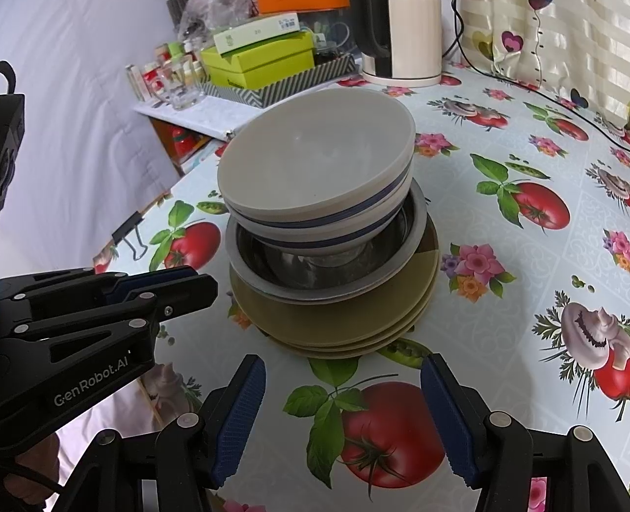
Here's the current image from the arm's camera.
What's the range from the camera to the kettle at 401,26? About 355 mm.
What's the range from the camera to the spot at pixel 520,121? About 335 mm.
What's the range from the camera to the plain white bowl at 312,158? About 175 mm.
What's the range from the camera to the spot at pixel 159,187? About 1061 mm.
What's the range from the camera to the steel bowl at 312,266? About 201 mm.
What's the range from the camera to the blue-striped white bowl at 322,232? About 137 mm.
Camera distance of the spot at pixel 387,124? Approximately 148 mm.
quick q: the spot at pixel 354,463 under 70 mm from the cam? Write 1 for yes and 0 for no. 0
